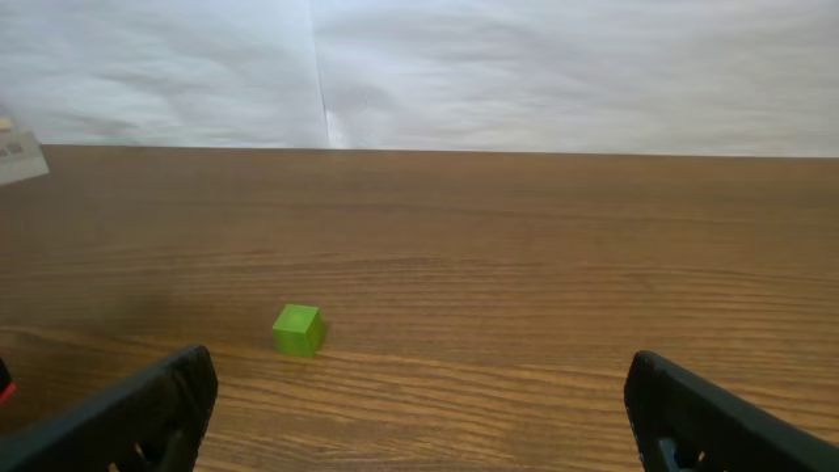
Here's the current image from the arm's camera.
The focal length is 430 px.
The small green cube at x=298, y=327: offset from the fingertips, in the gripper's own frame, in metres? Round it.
It's 0.09 metres to the left, 0.13 metres down and 0.17 metres forward in the gripper's frame.
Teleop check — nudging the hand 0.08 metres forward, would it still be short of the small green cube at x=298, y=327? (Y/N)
Y.
